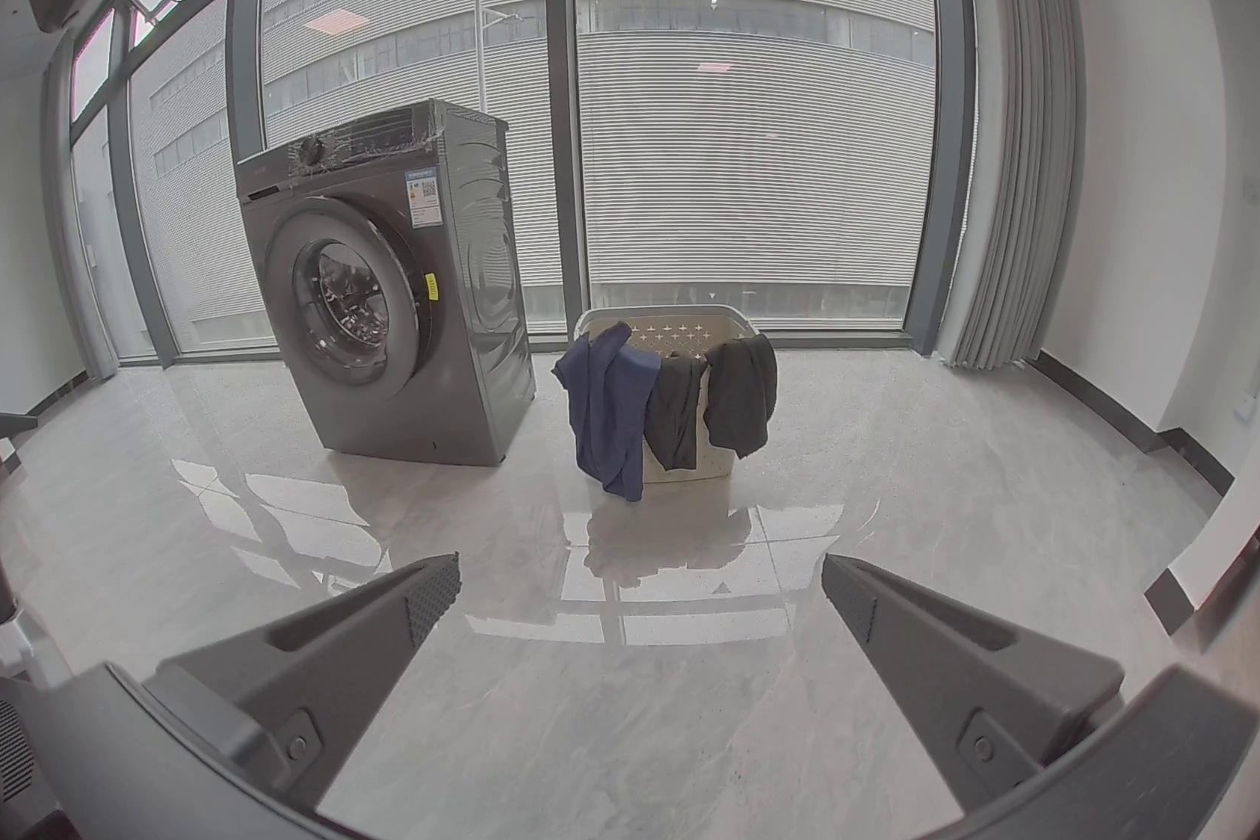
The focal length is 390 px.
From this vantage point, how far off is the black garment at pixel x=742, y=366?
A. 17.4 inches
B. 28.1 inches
B. 28.1 inches
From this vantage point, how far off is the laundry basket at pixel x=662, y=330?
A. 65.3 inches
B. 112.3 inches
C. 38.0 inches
C. 38.0 inches
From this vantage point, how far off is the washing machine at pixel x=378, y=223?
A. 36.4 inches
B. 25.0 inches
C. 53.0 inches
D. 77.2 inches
B. 25.0 inches
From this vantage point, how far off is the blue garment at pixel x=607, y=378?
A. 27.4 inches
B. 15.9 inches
A. 27.4 inches
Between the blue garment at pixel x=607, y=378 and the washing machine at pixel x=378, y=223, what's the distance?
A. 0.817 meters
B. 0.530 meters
B. 0.530 meters
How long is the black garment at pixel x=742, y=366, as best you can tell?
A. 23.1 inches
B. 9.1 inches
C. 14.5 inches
B. 9.1 inches
